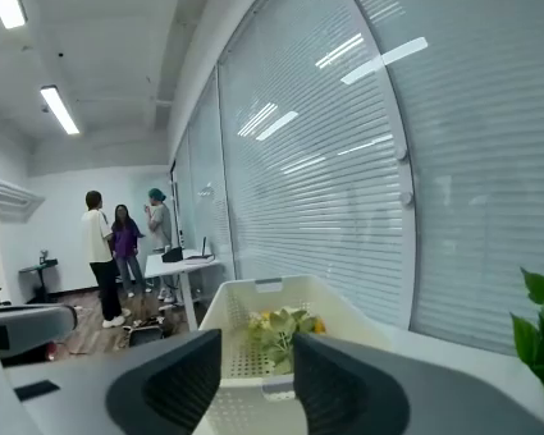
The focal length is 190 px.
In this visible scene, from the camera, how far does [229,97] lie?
1.187m

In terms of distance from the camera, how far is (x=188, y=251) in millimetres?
2142

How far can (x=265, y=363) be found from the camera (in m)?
0.330

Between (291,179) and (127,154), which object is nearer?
(291,179)

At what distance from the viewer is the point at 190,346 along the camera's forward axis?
0.226ft

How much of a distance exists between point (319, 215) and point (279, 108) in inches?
19.62

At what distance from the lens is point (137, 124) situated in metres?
3.325

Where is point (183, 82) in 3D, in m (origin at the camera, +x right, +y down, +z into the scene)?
(-1.158, -1.867, 2.247)

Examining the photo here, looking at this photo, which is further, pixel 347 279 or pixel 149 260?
pixel 149 260

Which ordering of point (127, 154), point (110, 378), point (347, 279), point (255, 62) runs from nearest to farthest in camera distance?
1. point (110, 378)
2. point (347, 279)
3. point (255, 62)
4. point (127, 154)

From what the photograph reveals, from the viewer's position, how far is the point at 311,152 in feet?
2.208

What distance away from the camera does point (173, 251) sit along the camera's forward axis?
5.370 ft

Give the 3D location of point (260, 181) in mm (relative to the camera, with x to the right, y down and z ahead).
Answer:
(-56, -182, 959)

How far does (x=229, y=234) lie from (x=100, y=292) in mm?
1912

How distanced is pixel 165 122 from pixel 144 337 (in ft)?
12.721

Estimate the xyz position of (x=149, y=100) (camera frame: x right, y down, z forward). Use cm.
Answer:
(-196.3, -197.9, 263.2)

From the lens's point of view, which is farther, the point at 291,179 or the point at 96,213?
the point at 96,213

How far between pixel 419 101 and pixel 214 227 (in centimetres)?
154.6

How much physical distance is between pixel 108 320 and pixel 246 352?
7.971 feet

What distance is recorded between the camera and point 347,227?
1.880 ft

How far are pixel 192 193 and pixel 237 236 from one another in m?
1.276

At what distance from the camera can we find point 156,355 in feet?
0.185

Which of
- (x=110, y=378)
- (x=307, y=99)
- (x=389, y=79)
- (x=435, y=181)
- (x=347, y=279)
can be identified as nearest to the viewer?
(x=110, y=378)
